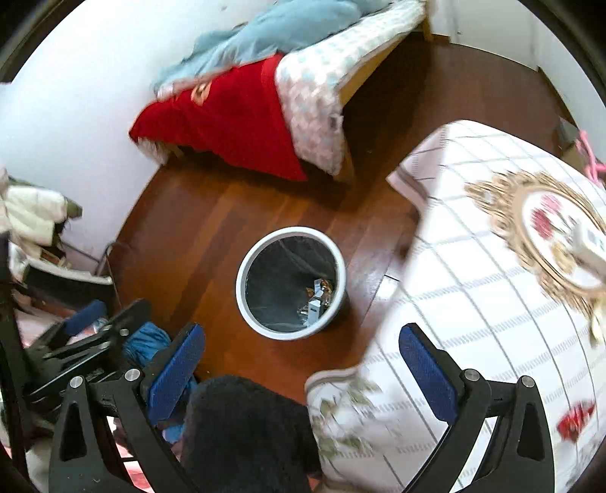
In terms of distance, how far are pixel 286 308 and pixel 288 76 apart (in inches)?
24.75

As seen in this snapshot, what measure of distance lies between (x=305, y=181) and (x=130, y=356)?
3.100ft

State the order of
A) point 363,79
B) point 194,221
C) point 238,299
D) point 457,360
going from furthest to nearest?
1. point 194,221
2. point 363,79
3. point 238,299
4. point 457,360

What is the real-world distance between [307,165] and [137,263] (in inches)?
44.76

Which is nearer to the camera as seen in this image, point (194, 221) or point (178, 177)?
point (194, 221)

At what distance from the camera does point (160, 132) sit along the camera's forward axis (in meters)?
1.03

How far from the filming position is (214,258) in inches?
36.78

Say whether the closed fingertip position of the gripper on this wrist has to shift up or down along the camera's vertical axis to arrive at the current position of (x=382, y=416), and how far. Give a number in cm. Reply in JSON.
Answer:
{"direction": "down", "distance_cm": 12.5}

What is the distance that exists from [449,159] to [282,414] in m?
0.46

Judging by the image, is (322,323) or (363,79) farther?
(363,79)

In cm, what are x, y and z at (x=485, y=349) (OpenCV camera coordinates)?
(19.0, 9.5, 17.2)

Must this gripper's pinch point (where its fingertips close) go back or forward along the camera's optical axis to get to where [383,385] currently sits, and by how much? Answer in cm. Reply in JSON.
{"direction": "forward", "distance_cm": 7.2}

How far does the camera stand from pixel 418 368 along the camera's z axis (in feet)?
0.27

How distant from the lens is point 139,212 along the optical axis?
54.67 inches

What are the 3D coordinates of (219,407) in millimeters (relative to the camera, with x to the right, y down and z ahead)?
(-112, 204, 259)

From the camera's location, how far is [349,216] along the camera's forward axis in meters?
0.78

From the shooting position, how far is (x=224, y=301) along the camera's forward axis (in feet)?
2.74

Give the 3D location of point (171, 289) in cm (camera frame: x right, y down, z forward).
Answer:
(-61.4, 14.8, 97.4)

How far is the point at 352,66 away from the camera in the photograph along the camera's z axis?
43.5 centimetres

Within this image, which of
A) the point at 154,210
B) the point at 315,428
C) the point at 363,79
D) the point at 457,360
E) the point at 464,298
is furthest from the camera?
the point at 154,210

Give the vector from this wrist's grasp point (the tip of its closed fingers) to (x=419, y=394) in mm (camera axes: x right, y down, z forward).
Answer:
(118, 100, 54)

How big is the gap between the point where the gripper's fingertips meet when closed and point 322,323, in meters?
0.30

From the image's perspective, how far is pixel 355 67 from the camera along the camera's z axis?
1.457ft

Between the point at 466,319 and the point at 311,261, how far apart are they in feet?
1.47

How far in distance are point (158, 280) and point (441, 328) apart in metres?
1.21

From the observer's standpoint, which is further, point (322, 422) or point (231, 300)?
point (231, 300)

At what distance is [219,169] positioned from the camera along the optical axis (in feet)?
3.87
